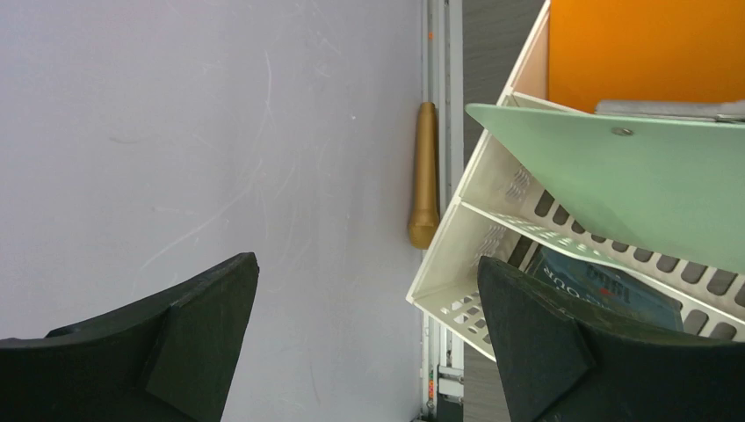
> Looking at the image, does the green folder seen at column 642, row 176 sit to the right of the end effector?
Yep
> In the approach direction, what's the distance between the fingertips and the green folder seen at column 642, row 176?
6.5 centimeters
